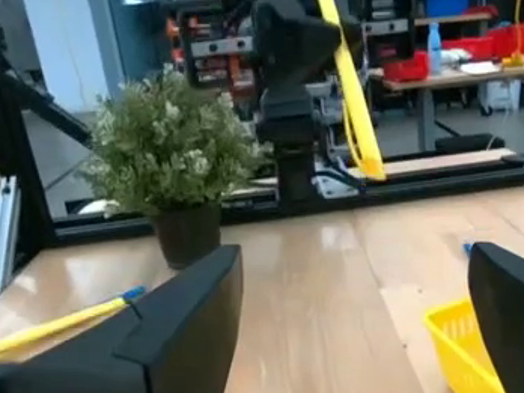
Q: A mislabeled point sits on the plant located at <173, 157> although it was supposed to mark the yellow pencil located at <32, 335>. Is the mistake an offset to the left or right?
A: Right
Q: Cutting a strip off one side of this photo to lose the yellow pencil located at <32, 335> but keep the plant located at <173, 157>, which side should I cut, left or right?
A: Left
